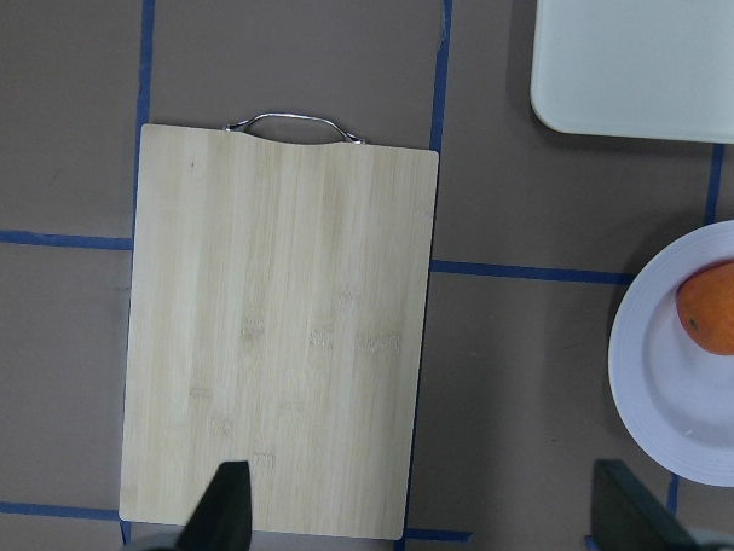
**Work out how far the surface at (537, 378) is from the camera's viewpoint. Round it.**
49 cm

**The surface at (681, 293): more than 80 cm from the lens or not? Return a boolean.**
false

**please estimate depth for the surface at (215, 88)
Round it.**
46 cm

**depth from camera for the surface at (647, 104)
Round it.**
46 cm

